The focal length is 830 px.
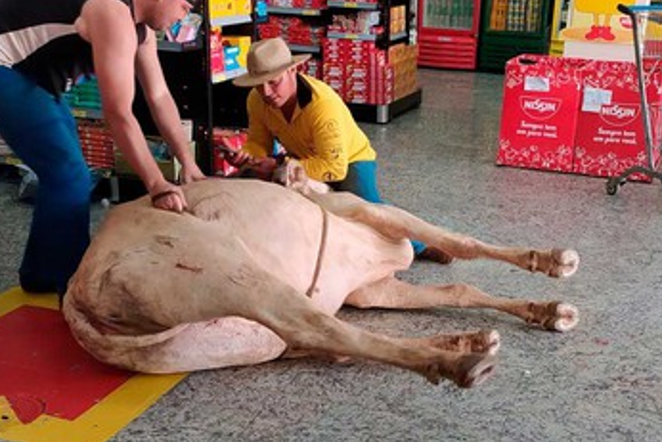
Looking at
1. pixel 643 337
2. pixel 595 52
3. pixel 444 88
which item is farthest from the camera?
pixel 444 88

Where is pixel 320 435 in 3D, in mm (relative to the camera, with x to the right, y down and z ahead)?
(-30, 664, 2599)

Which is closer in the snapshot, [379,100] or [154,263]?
[154,263]

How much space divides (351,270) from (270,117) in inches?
41.6

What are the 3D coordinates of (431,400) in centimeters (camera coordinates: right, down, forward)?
(34, 60, 278)

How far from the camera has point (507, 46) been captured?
1000 cm

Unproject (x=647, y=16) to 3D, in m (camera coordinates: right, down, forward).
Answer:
(2.29, -1.48, 5.78)

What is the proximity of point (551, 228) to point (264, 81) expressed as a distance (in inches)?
76.0

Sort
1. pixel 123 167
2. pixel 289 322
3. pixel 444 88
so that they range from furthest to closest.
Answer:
pixel 444 88
pixel 123 167
pixel 289 322

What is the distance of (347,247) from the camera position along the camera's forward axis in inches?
124

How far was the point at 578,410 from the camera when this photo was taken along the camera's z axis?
8.89 feet

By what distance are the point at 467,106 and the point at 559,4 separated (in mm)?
2541

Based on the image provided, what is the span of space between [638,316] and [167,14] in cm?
227

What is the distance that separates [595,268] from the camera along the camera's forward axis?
155 inches

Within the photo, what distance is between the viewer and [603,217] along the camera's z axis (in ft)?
15.5

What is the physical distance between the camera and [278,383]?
115 inches

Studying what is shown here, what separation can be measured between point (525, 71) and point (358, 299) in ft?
9.00

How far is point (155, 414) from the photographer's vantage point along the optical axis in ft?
8.98

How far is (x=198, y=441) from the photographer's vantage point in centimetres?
259

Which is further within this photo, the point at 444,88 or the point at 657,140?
the point at 444,88

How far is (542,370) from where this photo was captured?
9.75 feet

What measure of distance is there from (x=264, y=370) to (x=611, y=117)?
134 inches

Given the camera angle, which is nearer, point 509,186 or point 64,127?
point 64,127
